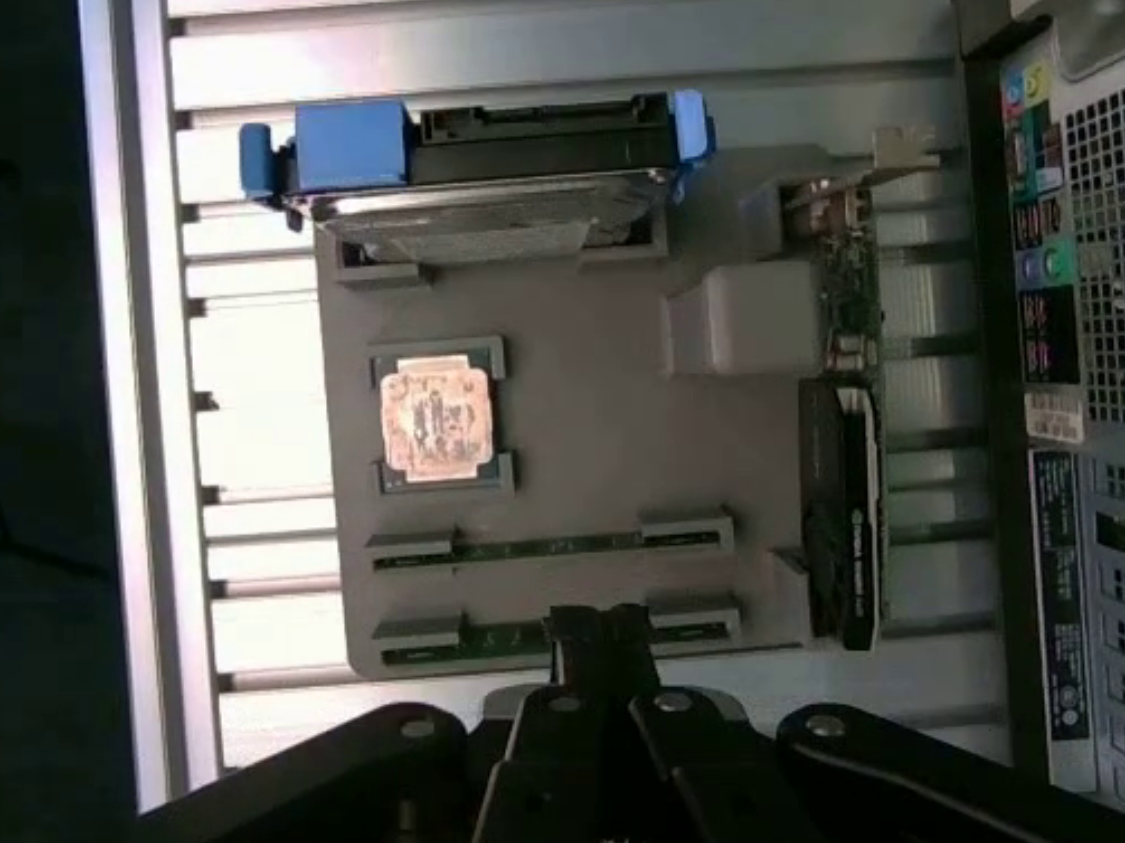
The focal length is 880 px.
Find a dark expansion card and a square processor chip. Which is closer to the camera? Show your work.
Dark expansion card: at (846, 475), depth ≈ 29.3 cm
Square processor chip: at (439, 419), depth ≈ 35.0 cm
Comparison: 29.3 < 35.0
Answer: dark expansion card
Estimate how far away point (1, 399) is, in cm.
117.5
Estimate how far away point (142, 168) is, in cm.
37.4
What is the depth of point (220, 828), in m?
0.079
